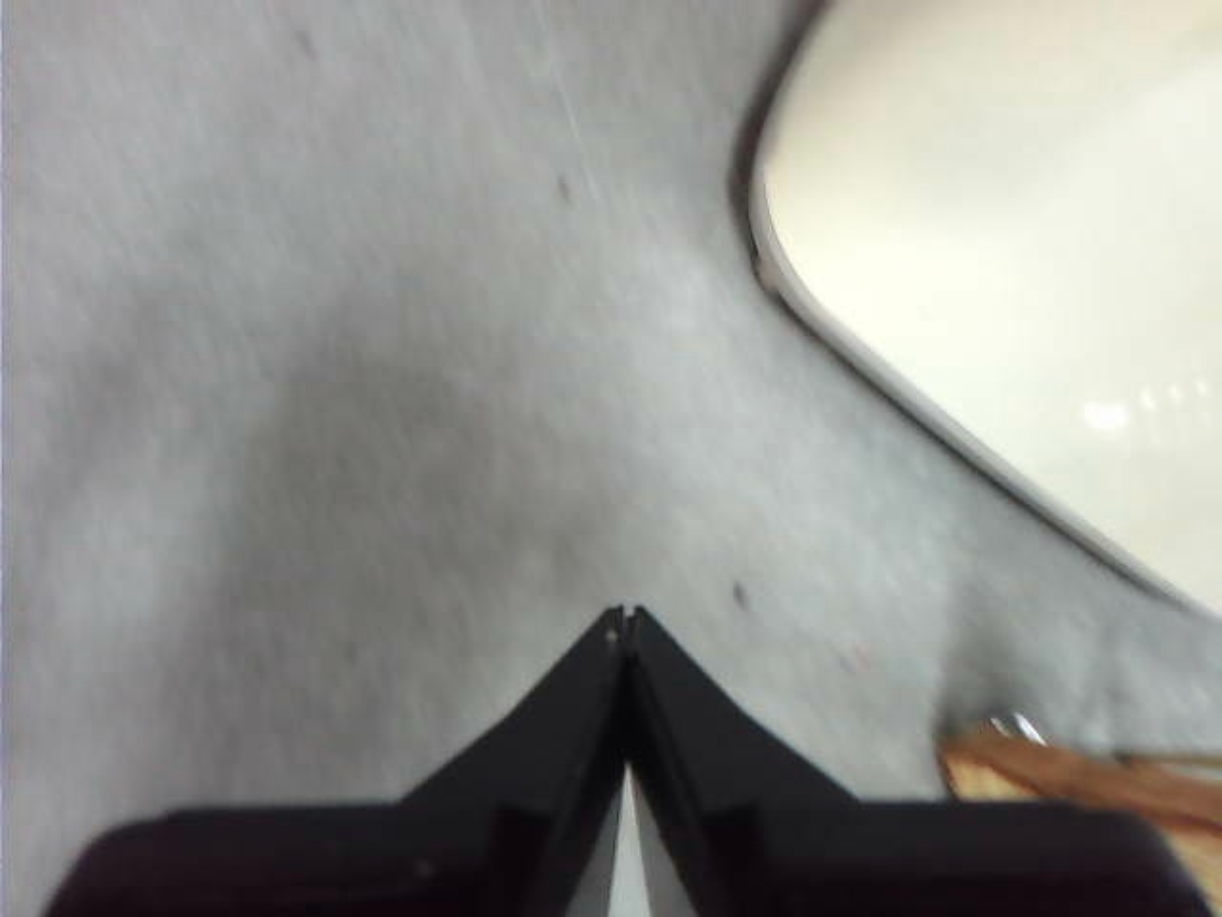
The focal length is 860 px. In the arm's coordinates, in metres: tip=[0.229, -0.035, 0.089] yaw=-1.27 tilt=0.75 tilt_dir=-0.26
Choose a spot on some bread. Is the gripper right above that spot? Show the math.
Bread: at (1070, 780)
Spot straight below the gripper: (475, 653)
Offset right in the picture ≈ 0.146 m
Offset up in the picture ≈ -0.031 m
Picture right, in the arm's axes = (cos(yaw), sin(yaw)) = (cos(-1.27), sin(-1.27)) = (0.296, -0.955)
Picture up, in the arm's axes = (-sin(yaw), cos(yaw)) = (0.955, 0.296)
Move = offset right × picture right + offset up × picture up = 0.146 × (0.296, -0.955) + (-0.031) × (0.955, 0.296) = (0.014, -0.149) m
New position = tip + move = (0.229, -0.035) + (0.014, -0.149) = (0.243, -0.184) m
Distance to move = √(0.014² + (-0.149)²) = 0.150 m
Lined up (within 0.02 m)? 0.150 ≥ 0.02, so no
